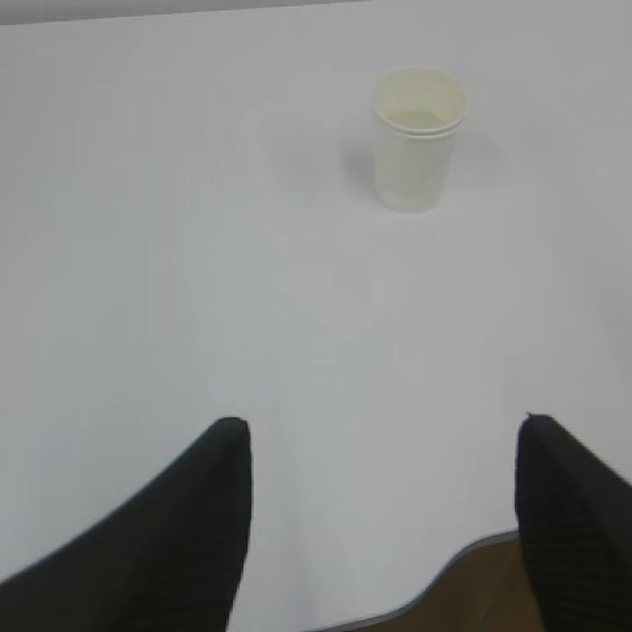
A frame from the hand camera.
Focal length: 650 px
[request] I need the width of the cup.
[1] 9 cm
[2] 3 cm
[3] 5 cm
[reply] [3] 5 cm
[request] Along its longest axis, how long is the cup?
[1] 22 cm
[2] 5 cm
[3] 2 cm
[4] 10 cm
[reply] [4] 10 cm
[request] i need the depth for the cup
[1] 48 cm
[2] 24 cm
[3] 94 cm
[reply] [1] 48 cm
